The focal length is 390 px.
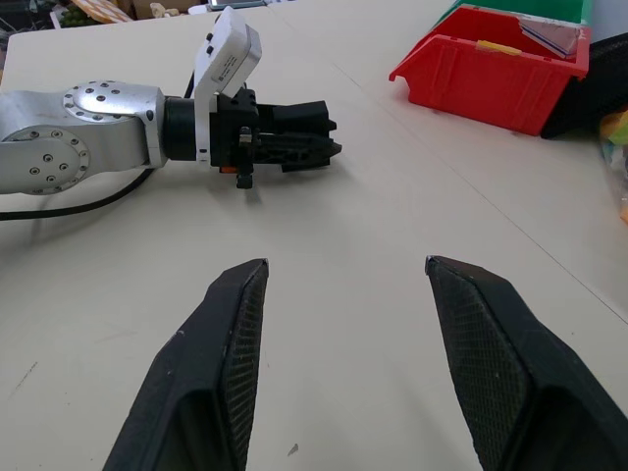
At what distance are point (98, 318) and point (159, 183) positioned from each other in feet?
0.429

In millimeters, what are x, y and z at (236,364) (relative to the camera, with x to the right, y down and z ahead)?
(-12, 22, 65)

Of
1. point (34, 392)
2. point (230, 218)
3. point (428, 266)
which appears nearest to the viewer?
point (428, 266)

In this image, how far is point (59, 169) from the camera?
0.266 m

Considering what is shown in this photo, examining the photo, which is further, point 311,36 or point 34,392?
point 311,36

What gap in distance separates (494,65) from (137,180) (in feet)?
1.232

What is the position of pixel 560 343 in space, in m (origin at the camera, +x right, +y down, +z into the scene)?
(0.041, 0.018, 0.063)

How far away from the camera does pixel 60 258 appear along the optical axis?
0.284m

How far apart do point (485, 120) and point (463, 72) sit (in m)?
0.064

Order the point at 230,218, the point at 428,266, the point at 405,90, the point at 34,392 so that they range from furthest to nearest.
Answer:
the point at 405,90 → the point at 230,218 → the point at 34,392 → the point at 428,266

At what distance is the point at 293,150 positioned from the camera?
12.97 inches

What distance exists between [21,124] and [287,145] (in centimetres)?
18.3

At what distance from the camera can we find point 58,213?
0.303m

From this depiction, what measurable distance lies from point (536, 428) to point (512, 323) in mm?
16

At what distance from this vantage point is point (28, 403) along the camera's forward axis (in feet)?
0.729

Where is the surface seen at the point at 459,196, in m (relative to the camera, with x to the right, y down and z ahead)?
(0.139, -0.035, 0.358)

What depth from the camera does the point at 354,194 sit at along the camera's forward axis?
0.350m

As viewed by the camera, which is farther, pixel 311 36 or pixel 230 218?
pixel 311 36

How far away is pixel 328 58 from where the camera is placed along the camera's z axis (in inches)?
21.49

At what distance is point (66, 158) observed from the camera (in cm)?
26.4

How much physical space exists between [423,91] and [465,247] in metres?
0.229

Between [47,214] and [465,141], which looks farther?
[465,141]

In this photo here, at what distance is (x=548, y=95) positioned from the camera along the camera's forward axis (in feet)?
1.338
